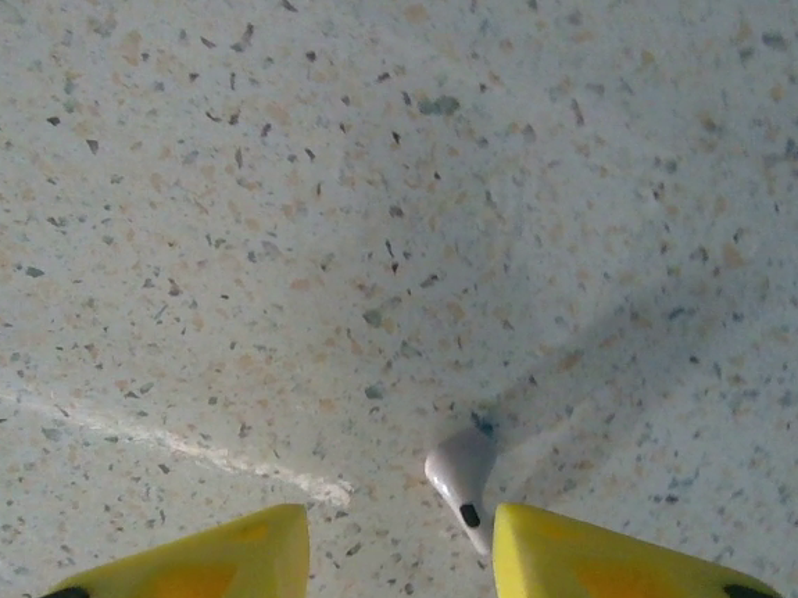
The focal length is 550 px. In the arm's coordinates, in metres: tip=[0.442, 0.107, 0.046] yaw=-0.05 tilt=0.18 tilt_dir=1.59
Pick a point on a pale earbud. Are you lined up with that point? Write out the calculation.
Pale earbud: at (462, 480)
Going straight down, the gripper lands at: (400, 439)
Gap right in the image ≈ 0.013 m
Gap up in the image ≈ -0.008 m
Image right, in the arm's axes = (cos(yaw), sin(yaw)) = (cos(-0.05), sin(-0.05)) = (0.999, -0.050)
Image up, in the arm's axes = (-sin(yaw), cos(yaw)) = (0.050, 0.999)
Move = gap right × image right + gap up × image up = 0.013 × (0.999, -0.050) + (-0.008) × (0.050, 0.999) = (0.013, -0.009) m
Target = tip + move = (0.442, 0.107) + (0.013, -0.009) = (0.455, 0.098) m
Distance to move = √(0.013² + (-0.009)²) = 0.016 m
Lined up (within 0.02 m)? 0.016 < 0.02, so yes
